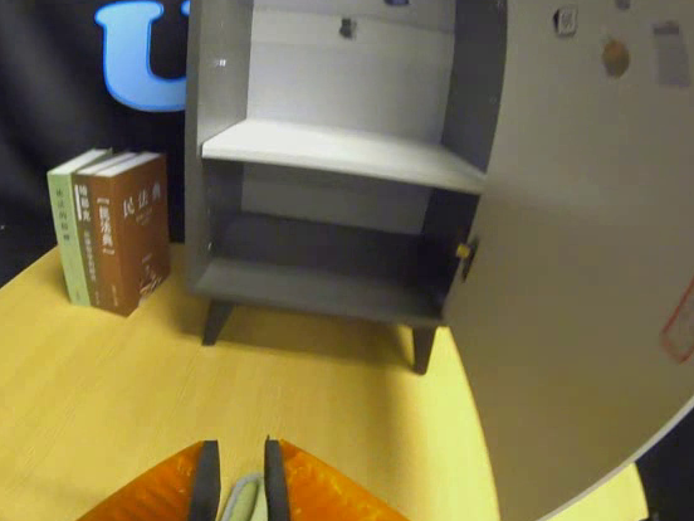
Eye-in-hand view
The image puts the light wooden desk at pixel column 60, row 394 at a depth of 41.4cm.
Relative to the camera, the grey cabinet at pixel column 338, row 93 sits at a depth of 66.4cm.
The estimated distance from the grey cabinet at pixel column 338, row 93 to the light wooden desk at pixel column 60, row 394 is 69.1cm.
